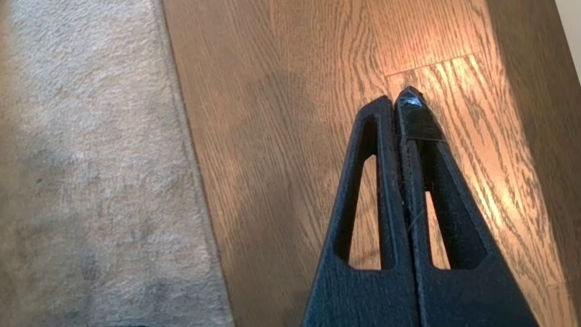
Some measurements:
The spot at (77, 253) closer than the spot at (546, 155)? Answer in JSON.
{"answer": false}
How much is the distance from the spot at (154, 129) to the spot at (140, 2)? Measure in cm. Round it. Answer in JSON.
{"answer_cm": 18}
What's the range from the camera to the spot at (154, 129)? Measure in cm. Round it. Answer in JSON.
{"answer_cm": 69}
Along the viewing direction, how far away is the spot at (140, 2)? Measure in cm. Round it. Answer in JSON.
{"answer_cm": 70}
